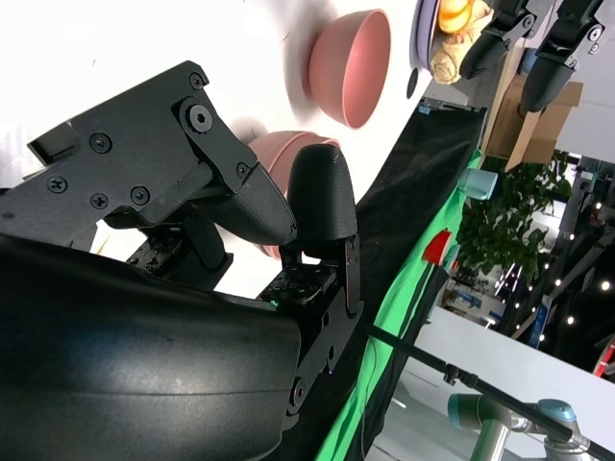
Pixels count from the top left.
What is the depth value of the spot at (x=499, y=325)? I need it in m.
around 4.559 m

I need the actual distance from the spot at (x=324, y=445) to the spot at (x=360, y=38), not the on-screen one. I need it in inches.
around 31.8 in

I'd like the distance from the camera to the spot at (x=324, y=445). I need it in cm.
around 84.0 cm

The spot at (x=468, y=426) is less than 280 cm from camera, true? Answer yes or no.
yes

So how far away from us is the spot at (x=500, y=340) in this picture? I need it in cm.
around 175.2 cm

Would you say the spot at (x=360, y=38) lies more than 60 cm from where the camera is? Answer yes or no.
no

